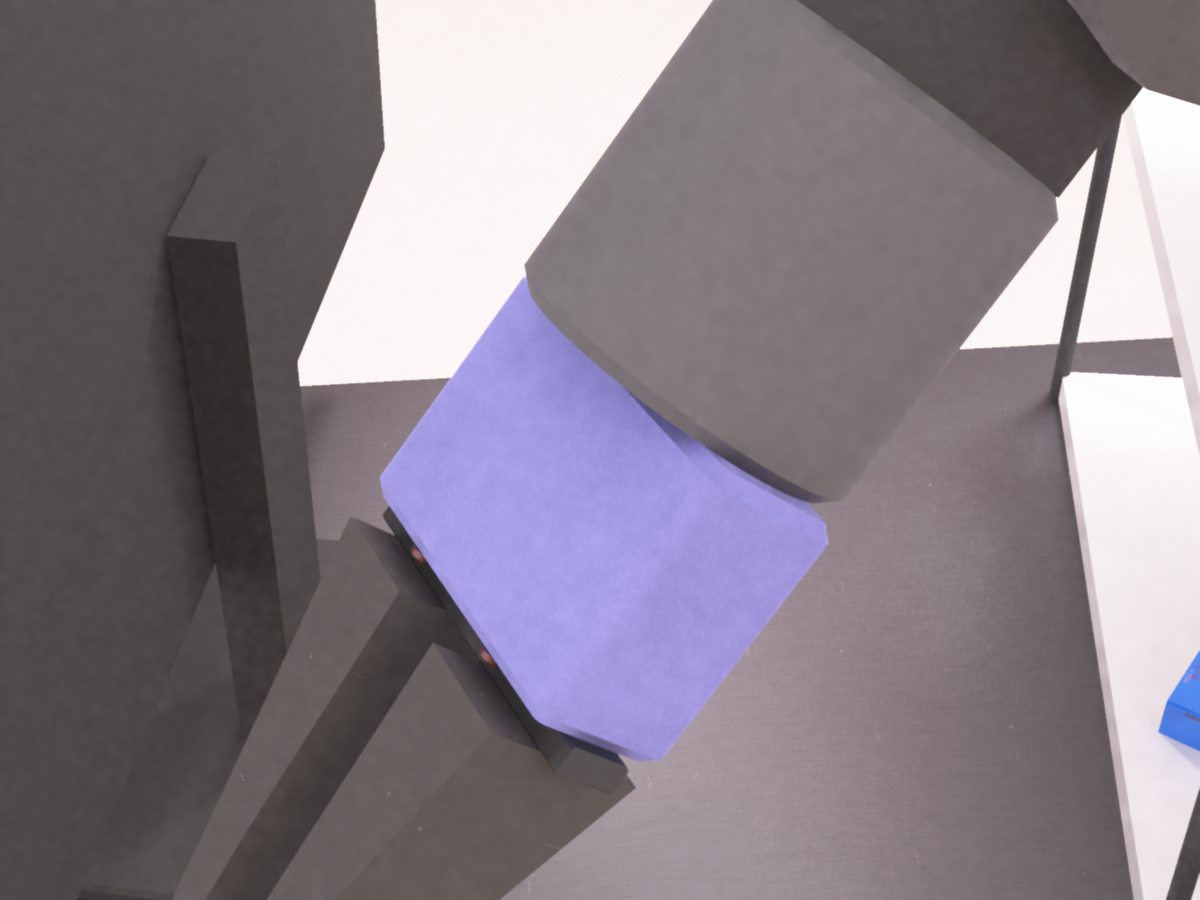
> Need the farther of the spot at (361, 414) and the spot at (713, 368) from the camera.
spot at (361, 414)
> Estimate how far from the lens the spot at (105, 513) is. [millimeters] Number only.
705
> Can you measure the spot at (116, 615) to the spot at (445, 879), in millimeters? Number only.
374
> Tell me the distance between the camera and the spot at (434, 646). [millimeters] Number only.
376
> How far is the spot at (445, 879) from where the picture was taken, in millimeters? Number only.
381
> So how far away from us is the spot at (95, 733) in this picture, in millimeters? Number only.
718
